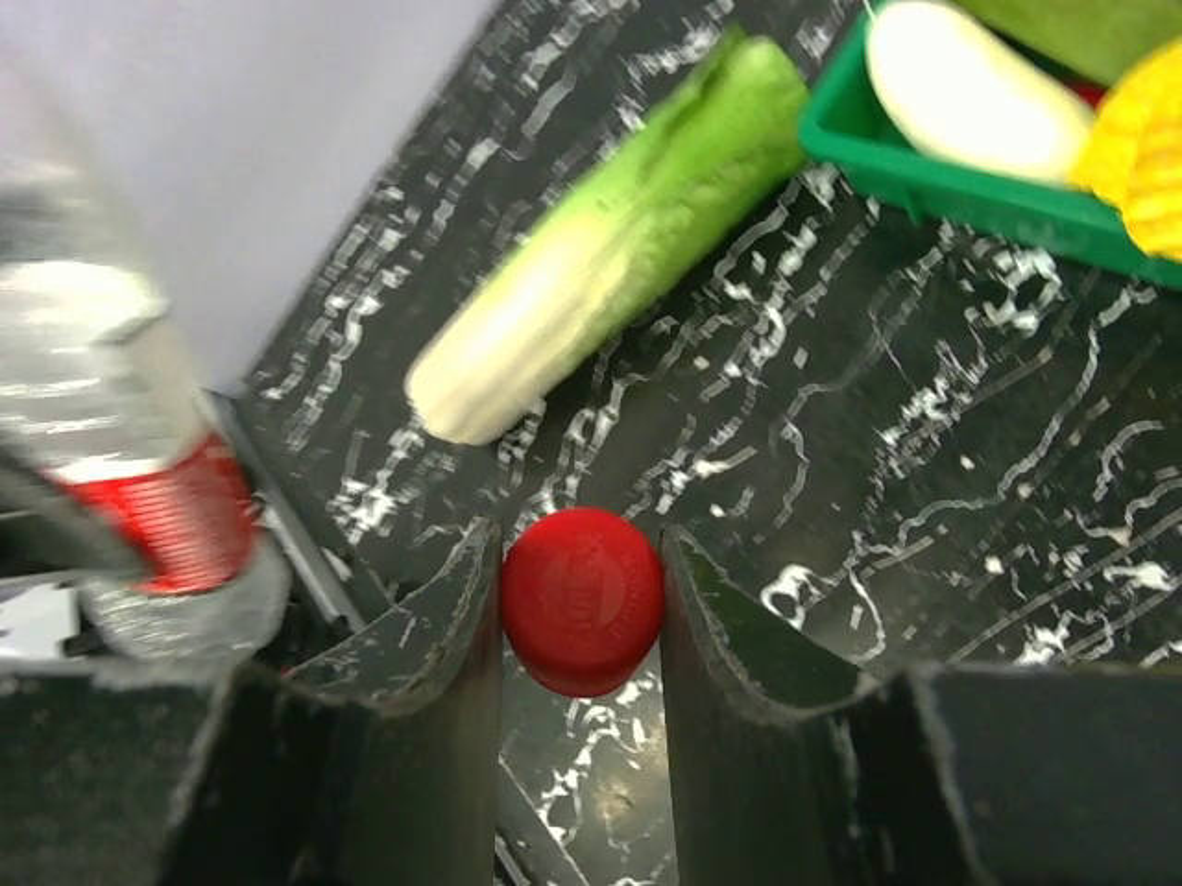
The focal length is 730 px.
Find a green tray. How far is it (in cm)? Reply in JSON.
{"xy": [846, 130], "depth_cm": 37.0}
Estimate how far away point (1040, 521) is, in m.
0.316
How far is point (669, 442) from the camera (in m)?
0.426
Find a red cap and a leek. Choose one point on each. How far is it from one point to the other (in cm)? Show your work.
Red cap: at (580, 573), depth ≈ 12.0 cm
Leek: at (715, 146), depth ≈ 38.7 cm
Gap across the image ≈ 19.5 cm
Depth gap = 38.7 - 12.0 = 26.7 cm
Total distance = √(gap across the image² + depth gap²) = √(19.5² + 26.7²) = 33.1 cm
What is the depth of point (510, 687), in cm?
7.1
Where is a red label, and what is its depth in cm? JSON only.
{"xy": [187, 512], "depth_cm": 19.9}
